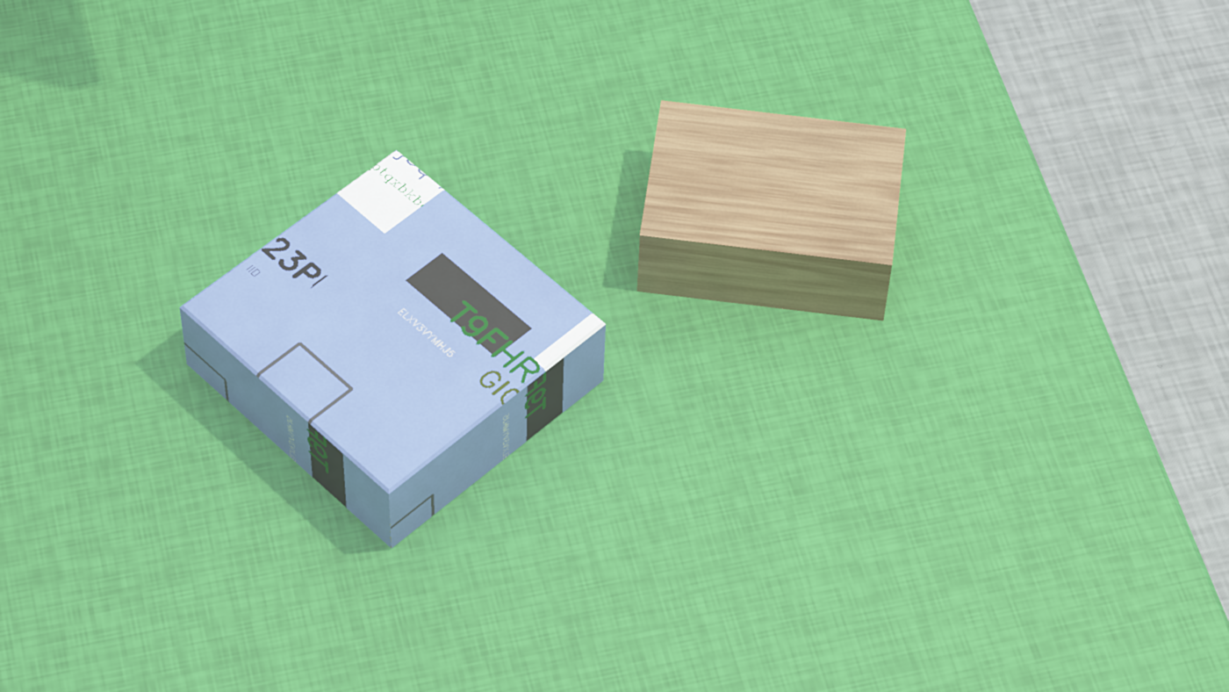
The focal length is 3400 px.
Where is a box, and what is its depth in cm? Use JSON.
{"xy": [393, 346], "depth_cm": 94.2}
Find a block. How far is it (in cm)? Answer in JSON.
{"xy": [771, 210], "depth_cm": 97.7}
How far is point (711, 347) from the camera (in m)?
0.981
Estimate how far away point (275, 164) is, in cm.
101.6
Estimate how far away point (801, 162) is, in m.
0.987
